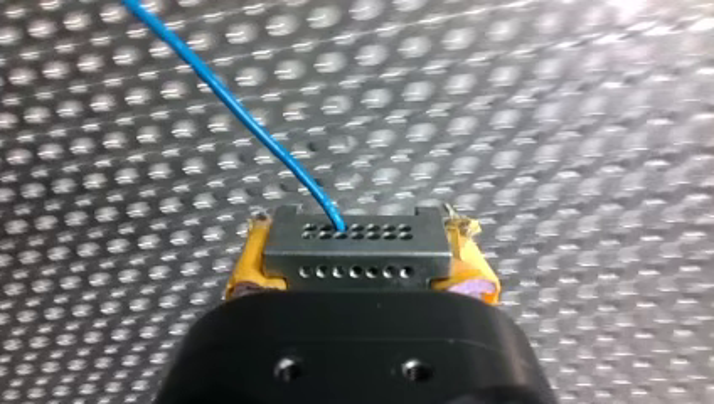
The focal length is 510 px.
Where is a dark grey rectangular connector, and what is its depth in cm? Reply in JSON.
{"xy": [389, 255], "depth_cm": 11.1}
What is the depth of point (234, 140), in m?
0.294
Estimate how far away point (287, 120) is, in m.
0.286
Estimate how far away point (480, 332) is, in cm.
8.1
